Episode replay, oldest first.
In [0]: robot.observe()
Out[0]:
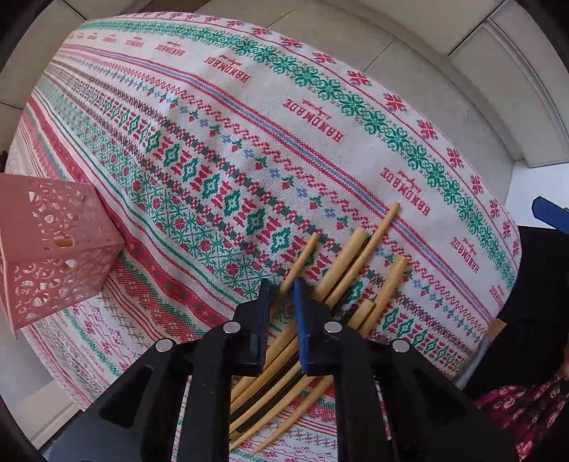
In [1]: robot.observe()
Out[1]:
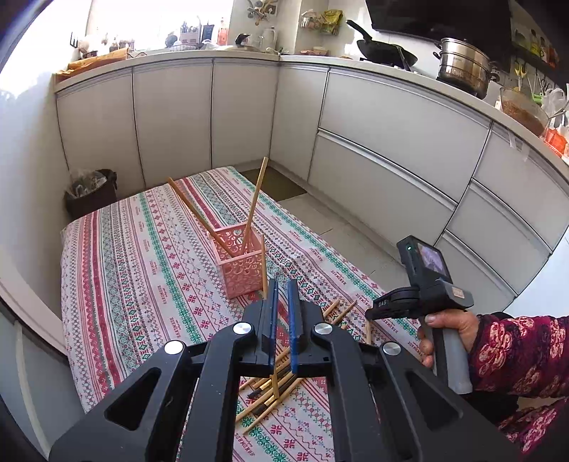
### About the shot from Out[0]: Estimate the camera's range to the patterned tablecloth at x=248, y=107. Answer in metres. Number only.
0.115

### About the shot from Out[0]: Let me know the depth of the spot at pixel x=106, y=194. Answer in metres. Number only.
0.125

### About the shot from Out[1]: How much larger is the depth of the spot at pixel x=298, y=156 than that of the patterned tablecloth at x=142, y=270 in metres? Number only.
0.796

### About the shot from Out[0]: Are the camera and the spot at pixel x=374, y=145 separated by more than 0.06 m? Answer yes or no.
yes

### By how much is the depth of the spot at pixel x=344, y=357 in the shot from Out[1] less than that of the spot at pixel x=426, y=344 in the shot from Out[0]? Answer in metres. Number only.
0.058

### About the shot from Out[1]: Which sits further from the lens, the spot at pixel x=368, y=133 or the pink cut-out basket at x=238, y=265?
spot at pixel x=368, y=133

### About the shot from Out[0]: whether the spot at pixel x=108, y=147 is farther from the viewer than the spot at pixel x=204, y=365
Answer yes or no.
yes

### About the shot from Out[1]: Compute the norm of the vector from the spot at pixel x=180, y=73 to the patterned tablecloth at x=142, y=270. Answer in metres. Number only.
0.908

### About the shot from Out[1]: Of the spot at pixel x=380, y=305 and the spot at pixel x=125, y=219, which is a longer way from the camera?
spot at pixel x=125, y=219

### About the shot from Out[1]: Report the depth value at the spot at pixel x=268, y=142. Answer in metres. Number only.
1.312

